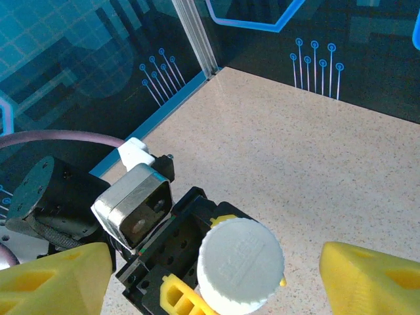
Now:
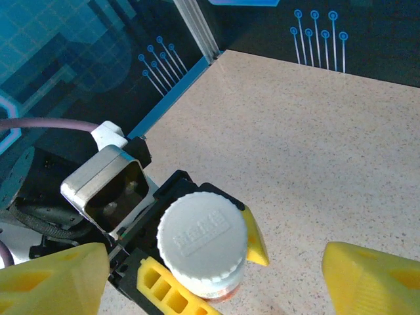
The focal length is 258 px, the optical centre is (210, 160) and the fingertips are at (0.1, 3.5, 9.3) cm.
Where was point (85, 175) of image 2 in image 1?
[120, 193]
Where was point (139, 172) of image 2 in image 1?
[167, 191]
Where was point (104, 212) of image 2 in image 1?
[133, 230]
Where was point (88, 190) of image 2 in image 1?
[123, 208]
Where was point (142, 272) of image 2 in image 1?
[164, 289]
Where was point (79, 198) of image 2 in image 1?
[114, 216]
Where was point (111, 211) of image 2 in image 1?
[139, 228]
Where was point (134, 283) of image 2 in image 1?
[157, 300]
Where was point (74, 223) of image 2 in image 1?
[86, 234]
